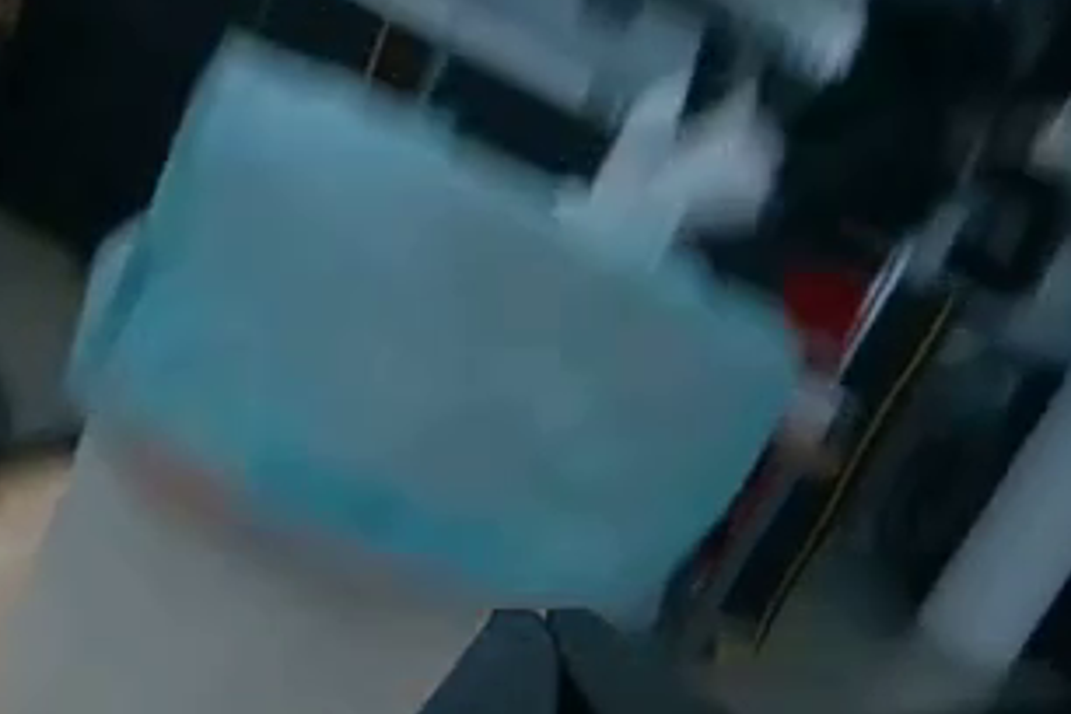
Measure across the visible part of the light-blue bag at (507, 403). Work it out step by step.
Real span: about 22.5 cm
Opposite edges: (151, 209), (716, 518)
Span in the image = sqrt((716 - 151)^2 + (518 - 209)^2) = 644 px
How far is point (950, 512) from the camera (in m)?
5.059
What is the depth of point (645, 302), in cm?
35.0
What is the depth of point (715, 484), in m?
0.402
